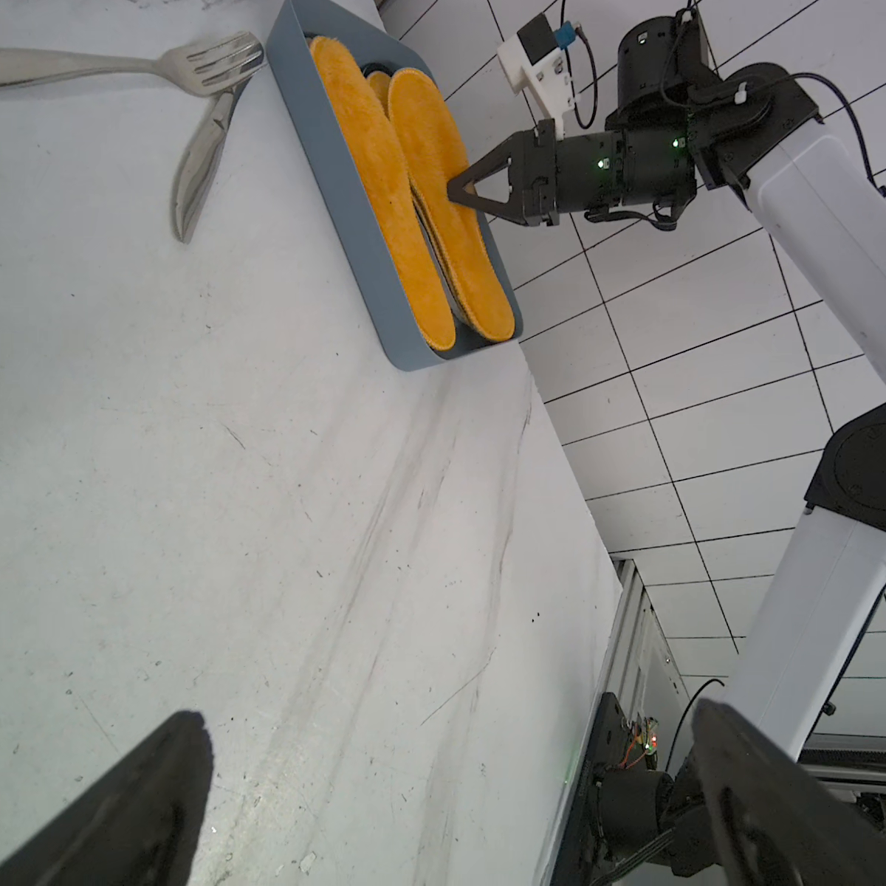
Laterally, the fork near (204,66) lies away from the gripper tips by 145 mm left.
The end effector points straight at the knife near (204,149) after shifting 139 mm left and 102 mm up.
Pointing the TCP at the fork near (204,66) means moving it in the image up.
To center on the blue-grey storage box near (352,216), the arm must translate left.
Along where the gripper points, the separation between its tips and the knife near (204,149) is 277 mm.
